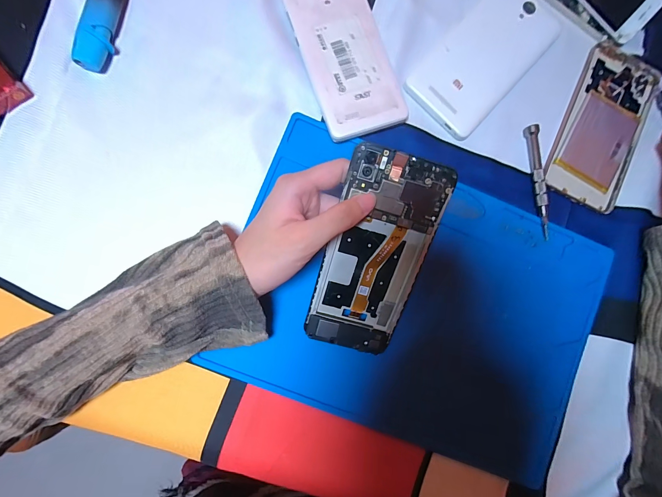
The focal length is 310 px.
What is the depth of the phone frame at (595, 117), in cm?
28.7
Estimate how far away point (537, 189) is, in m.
0.278
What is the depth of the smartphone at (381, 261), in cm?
22.8
